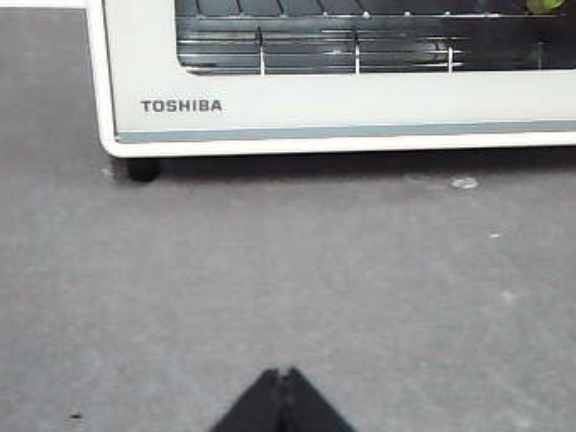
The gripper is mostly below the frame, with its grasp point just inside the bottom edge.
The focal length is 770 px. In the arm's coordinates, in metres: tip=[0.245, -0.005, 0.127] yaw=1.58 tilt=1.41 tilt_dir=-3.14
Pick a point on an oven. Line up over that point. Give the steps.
Oven: pixel (431, 34)
Where the gripper would land: below the picture
Gap right in the picture ≈ 0.079 m
Gap up in the picture ≈ 0.309 m
Picture right, in the arm's axes = (cos(yaw), sin(yaw)) = (cos(1.58), sin(1.58)) = (-0.009, 1.000)
Picture up, in the arm's axes = (-sin(yaw), cos(yaw)) = (-1.000, -0.009)
Move = gap right · picture right + gap up · picture up = 0.079 · (-0.009, 1.000) + 0.309 · (-1.000, -0.009) = (-0.310, 0.076) m
Goal = tip + move = (0.245, -0.005) + (-0.310, 0.076) = (-0.065, 0.071) m
Distance to move = √((-0.310)² + 0.076²) = 0.319 m
Already lined up (within 0.02 m)? 0.319 ≥ 0.02, so no
